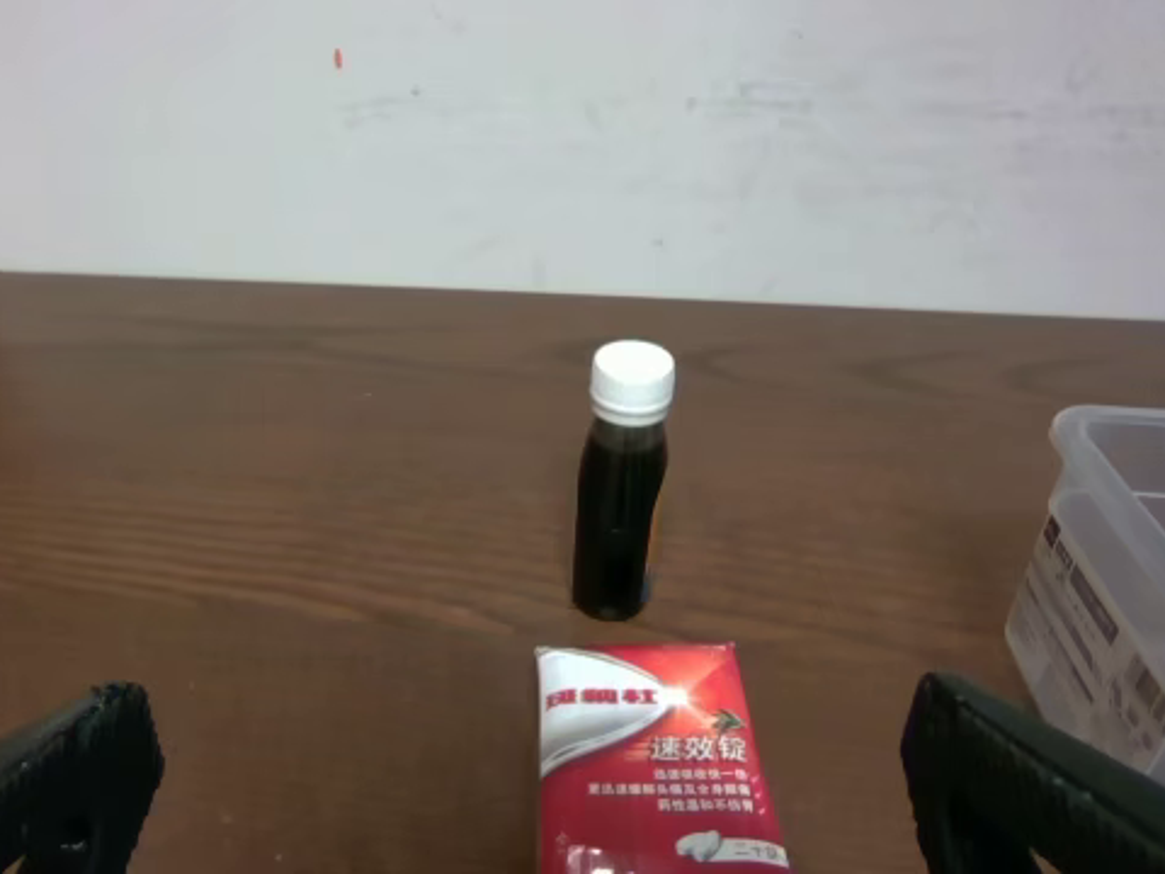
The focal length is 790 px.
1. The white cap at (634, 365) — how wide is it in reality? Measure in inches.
Around 1.1 inches across.
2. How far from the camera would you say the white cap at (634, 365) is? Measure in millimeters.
Close to 280 millimeters.
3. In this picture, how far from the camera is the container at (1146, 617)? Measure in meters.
It's 0.228 meters away.
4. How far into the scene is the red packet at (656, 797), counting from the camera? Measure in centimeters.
22.4 centimeters from the camera.
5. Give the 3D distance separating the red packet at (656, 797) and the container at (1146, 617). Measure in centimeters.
The distance is about 15.3 centimeters.
